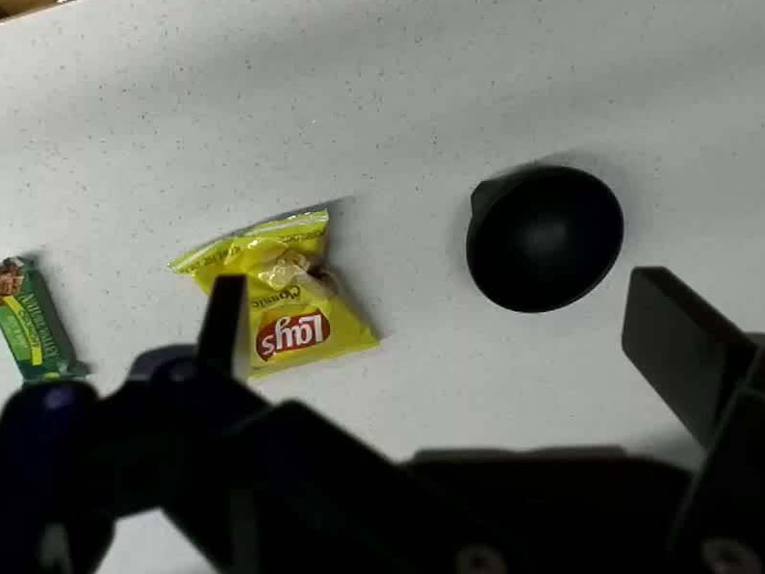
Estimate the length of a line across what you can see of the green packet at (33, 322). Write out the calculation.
True size ≈ 4.3 cm
Opposite edges: (4, 336), (55, 312)
Size in pixels = √((55 - 4)² + (336 - 312)²) = 56 px
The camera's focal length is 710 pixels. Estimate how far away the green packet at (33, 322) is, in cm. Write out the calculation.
Distance from the camera = focal length · true size / size in pixels = 710 · 4.3 / 56 = 54.5 cm
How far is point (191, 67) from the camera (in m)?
0.514
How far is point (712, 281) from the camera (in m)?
0.646
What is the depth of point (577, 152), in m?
0.577
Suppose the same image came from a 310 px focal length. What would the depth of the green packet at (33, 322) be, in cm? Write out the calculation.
Distance from the camera = focal length · true size / size in pixels = 310 · 4.3 / 56 = 23.8 cm
